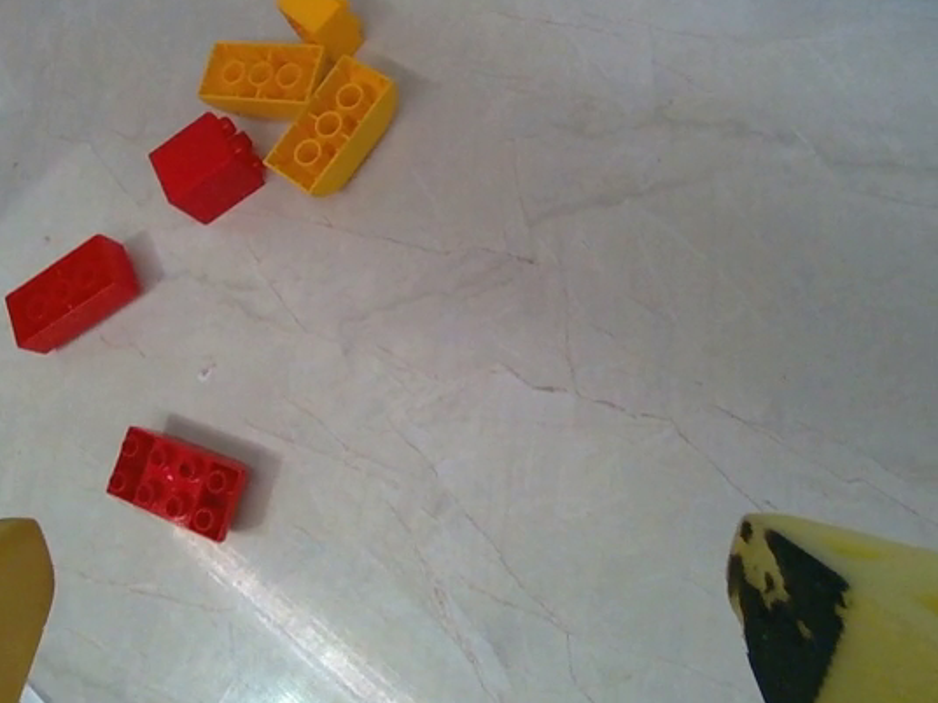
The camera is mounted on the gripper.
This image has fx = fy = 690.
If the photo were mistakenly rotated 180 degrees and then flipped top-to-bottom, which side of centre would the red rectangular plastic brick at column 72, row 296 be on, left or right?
Right
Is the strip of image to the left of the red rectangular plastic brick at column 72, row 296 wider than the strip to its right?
No
